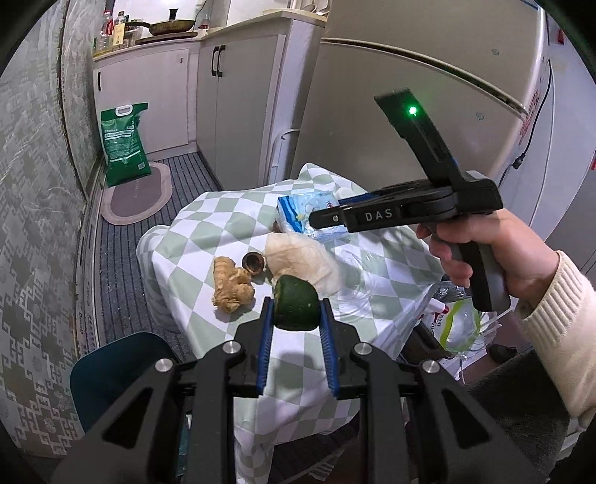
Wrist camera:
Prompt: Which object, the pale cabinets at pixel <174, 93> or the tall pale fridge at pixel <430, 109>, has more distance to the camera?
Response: the pale cabinets

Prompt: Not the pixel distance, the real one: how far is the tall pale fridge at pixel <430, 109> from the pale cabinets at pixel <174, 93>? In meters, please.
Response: 1.246m

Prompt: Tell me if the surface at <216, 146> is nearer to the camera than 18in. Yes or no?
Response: no

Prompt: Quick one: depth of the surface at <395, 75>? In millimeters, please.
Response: 251mm

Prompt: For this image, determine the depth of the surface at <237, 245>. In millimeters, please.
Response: 214mm

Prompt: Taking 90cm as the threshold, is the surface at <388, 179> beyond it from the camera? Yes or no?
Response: no

